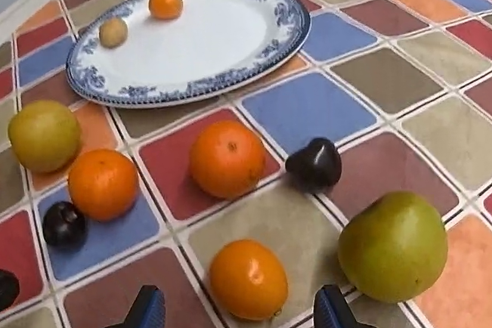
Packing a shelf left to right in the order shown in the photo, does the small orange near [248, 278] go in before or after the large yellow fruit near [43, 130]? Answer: After
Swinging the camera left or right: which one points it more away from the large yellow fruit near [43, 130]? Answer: Right
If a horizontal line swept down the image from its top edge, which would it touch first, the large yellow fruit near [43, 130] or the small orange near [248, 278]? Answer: The large yellow fruit
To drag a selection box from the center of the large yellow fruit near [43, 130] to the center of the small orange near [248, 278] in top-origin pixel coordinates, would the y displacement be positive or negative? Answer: Positive
